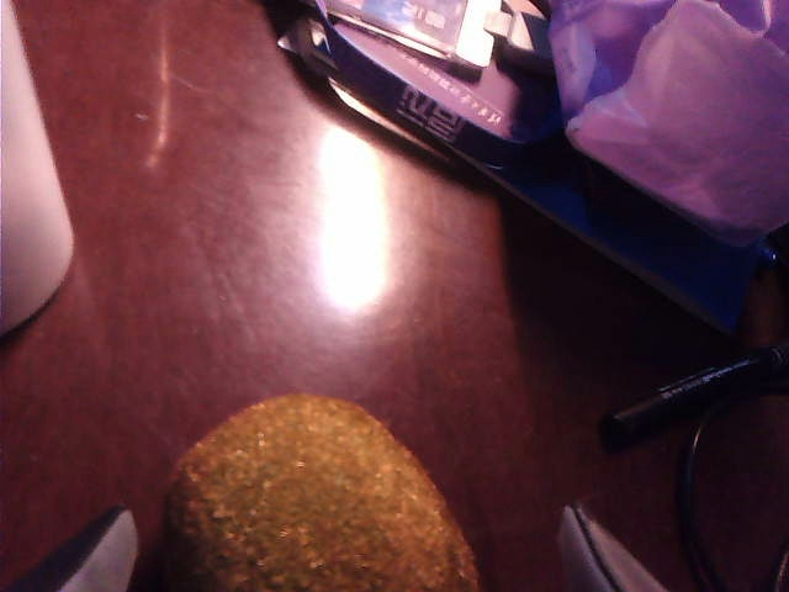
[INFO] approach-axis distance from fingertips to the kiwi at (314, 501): 0.006 m.
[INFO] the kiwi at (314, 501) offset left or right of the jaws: Left 0.007 m.
